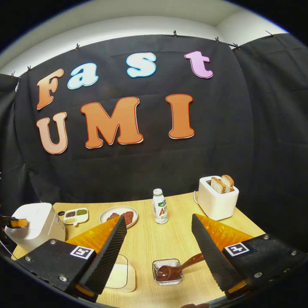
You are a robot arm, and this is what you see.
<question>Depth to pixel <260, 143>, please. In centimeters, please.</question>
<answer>74.0</answer>
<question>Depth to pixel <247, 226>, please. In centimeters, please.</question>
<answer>37.2</answer>
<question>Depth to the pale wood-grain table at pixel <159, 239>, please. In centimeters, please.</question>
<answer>42.2</answer>
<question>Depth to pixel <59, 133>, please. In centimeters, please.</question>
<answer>75.6</answer>
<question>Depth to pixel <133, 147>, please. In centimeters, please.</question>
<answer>80.4</answer>
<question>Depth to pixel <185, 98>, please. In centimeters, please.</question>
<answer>74.7</answer>
